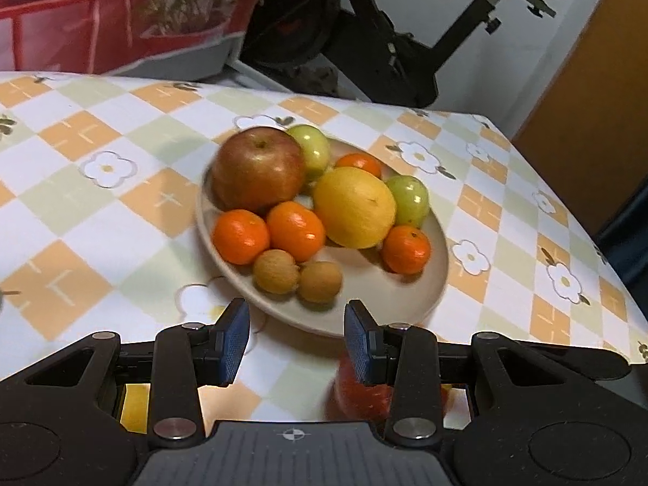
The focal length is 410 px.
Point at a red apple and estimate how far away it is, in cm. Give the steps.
Pixel: (259, 167)
Opposite edges: (212, 190), (301, 149)
Span in the image = sqrt((301 - 212)^2 + (190 - 149)^2) = 98 px
Real span: about 6.7 cm
Depth = focal length * real span / span in the image = 410 * 6.7 / 98 = 28.0 cm
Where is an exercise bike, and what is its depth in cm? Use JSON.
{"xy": [301, 20], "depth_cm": 123.8}
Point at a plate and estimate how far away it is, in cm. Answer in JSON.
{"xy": [394, 297], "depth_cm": 28.6}
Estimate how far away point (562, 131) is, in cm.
74.8
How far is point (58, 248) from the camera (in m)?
0.234
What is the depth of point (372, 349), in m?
0.107
